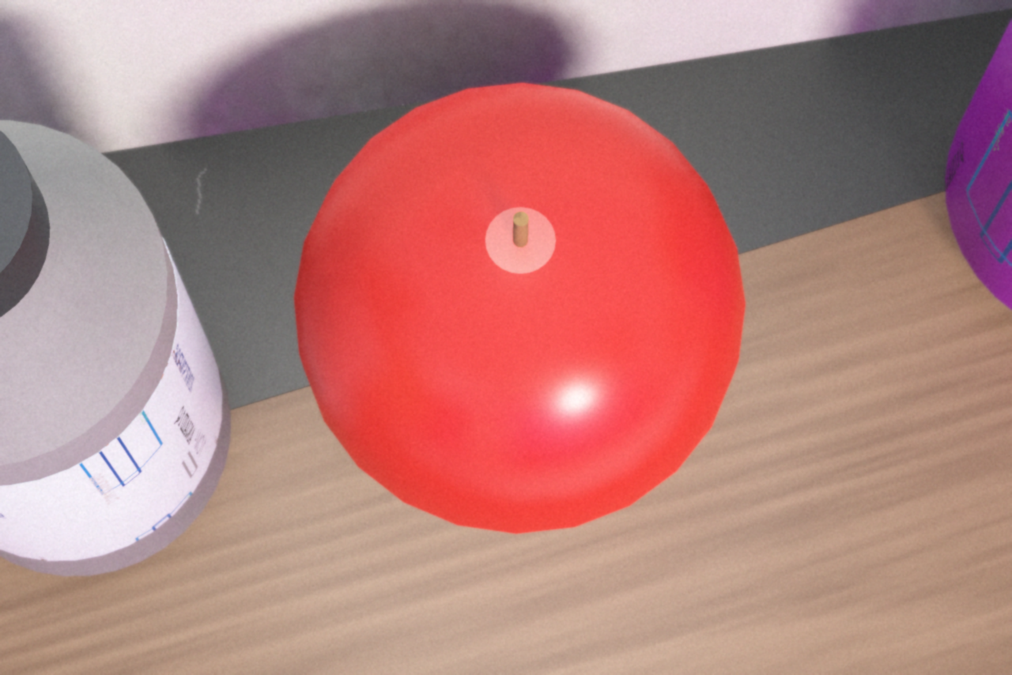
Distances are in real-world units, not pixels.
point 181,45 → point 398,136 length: 5.0 centimeters
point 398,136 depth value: 38.7 centimeters
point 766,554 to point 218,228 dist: 12.4 centimeters
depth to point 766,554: 42.8 centimeters
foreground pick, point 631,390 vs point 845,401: point 631,390
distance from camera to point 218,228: 44.7 centimeters
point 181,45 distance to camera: 41.1 centimeters
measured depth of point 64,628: 42.4 centimeters
